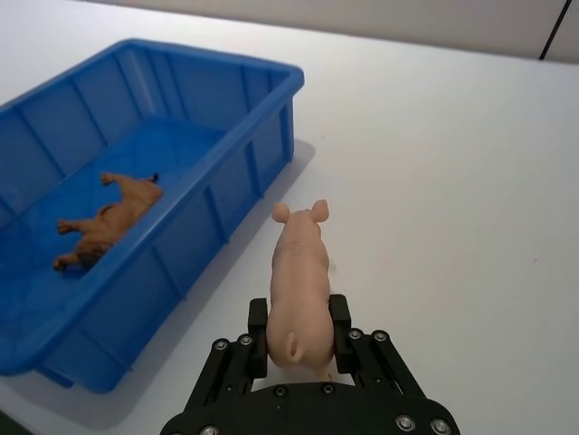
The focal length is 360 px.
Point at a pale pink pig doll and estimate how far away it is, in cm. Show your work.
Pixel: (299, 281)
Endpoints: (270, 289), (329, 289)
Apparent size = 329 − 270 = 59 px
Actual size ≈ 2.7 cm
Distance = focal length × actual size / apparent size = 360 × 2.7 / 59 = 16.5 cm
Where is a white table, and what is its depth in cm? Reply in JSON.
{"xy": [470, 181], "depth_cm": 27.5}
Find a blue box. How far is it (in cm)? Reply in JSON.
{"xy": [225, 68], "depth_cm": 27.8}
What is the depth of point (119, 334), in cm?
17.4
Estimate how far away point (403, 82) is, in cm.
37.4
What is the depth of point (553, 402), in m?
0.171
